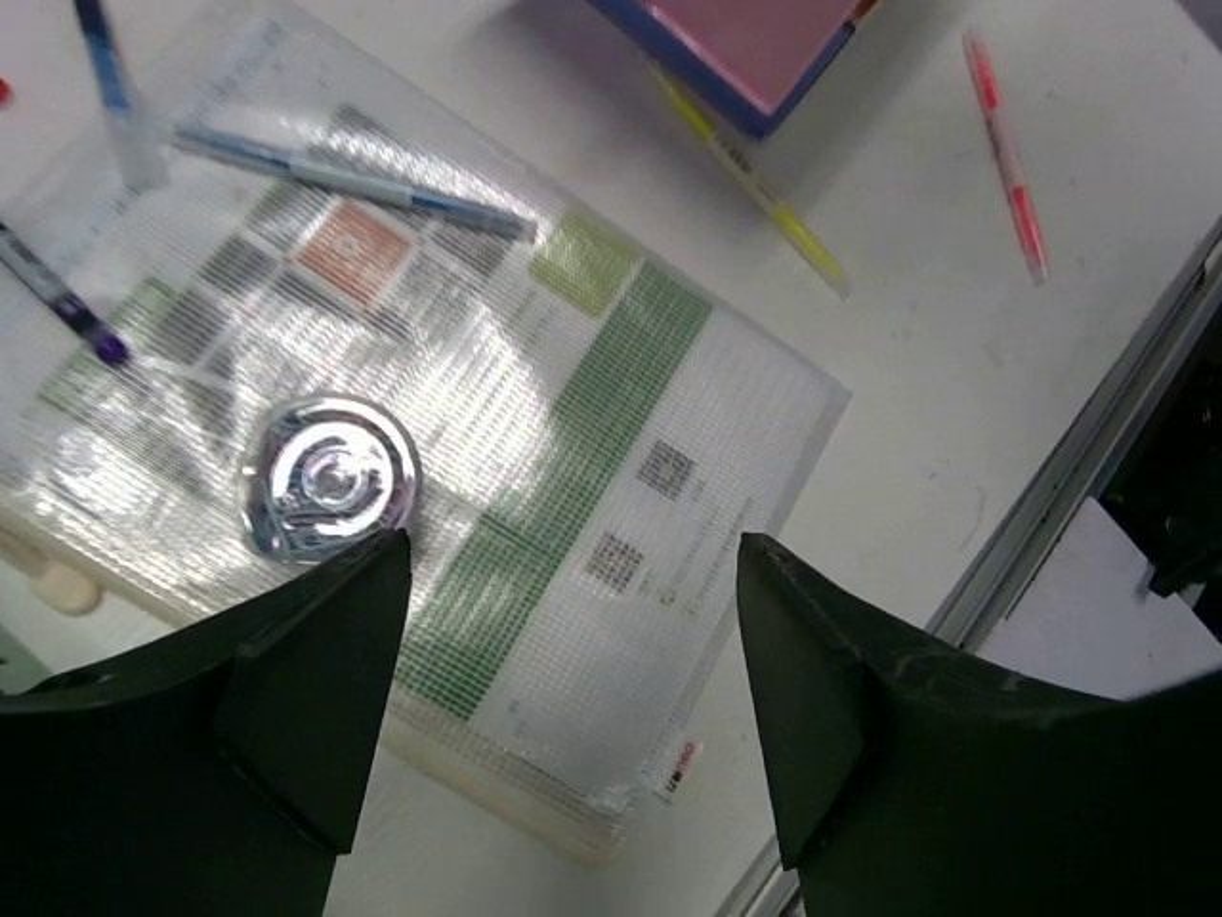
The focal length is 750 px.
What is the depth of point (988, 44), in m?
0.43
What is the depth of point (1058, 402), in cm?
39.3
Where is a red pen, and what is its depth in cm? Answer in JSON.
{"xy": [999, 125], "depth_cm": 41.8}
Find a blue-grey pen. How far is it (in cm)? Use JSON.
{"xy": [73, 314], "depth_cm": 26.9}
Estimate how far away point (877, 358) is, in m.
0.37
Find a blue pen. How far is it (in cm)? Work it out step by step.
Position in the image: (226, 148)
Opposite edges: (175, 135), (535, 229)
Span in pixels = √((535 − 175)² + (229 − 135)²) = 372 px
Physical span ≈ 14.9 cm
Distance = focal length × physical span ÷ span in pixels = 750 × 14.9 ÷ 372 = 30.0 cm
